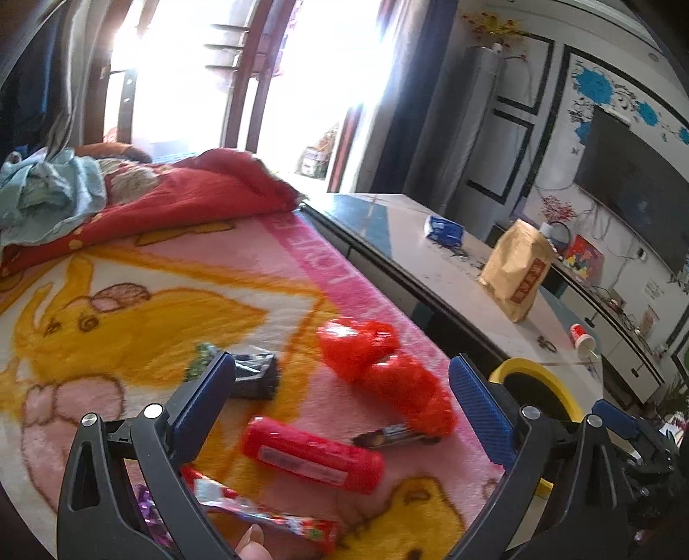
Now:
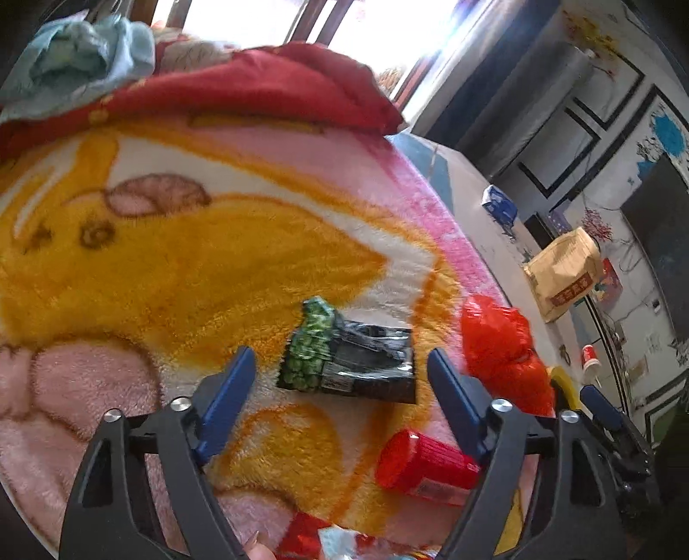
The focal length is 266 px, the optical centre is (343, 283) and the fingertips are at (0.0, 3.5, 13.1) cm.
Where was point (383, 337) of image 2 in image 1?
[249, 360]
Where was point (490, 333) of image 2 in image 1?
[340, 345]
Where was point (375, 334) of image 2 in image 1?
[244, 359]
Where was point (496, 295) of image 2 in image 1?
[390, 315]
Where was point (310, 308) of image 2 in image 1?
[201, 348]
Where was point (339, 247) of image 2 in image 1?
[230, 310]
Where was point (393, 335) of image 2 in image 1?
[257, 358]
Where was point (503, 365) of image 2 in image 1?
[366, 367]
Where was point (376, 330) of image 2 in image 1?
[246, 357]
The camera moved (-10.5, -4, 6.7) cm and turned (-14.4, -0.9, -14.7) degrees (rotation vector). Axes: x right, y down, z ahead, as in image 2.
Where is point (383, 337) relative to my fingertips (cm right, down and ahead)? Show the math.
Same point in image 1: (249, 360)
Lens distortion: too large to triangulate
Depth ≈ 14.2 cm
Right of the camera = (x - centre x) × depth / focal length = (383 - 343) × 14.2 / 266 = 2.1 cm
Down from the camera = (y - centre y) × depth / focal length = (337 - 283) × 14.2 / 266 = 2.9 cm
Offset = (right, down, depth) - fingertips = (2.1, 2.9, 14.2) - (0.0, 3.5, 13.1) = (2.1, -0.6, 1.1) cm
Between the fingers? maybe
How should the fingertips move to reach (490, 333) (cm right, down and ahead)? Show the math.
Same point in image 1: (340, 345)
Lens distortion: too large to triangulate
Depth ≈ 15.3 cm
Right of the camera ≈ 9.7 cm
Down from the camera ≈ 3.3 cm
Offset = (right, down, depth) - fingertips = (9.7, 3.3, 15.3) - (0.0, 3.5, 13.1) = (9.7, -0.2, 2.2) cm
Between the fingers? no
